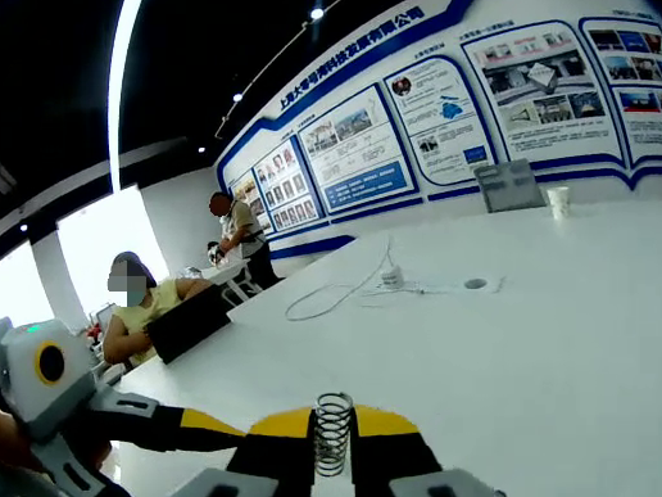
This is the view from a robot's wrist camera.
Depth-wise, which is further back, the spot at (276, 330) or the spot at (312, 351)?
[A] the spot at (312, 351)
[B] the spot at (276, 330)
=> B
what depth is the spot at (438, 405) at
[A] 98 mm
[B] 208 mm
=> B
Which is closest to the camera between the spot at (439, 69) and the spot at (412, 121)?
[A] the spot at (439, 69)
[B] the spot at (412, 121)
=> A
what is distance of the spot at (185, 479) to the camera
[A] 179 mm
[B] 289 mm
=> A
How far is the spot at (326, 194) away from the spot at (185, 479)?
[A] 821 mm
[B] 426 mm
[C] 1582 mm
[D] 3049 mm
=> D
What's the camera's distance to the spot at (326, 194)?
[A] 4407 mm
[B] 3099 mm
[C] 6267 mm
=> B
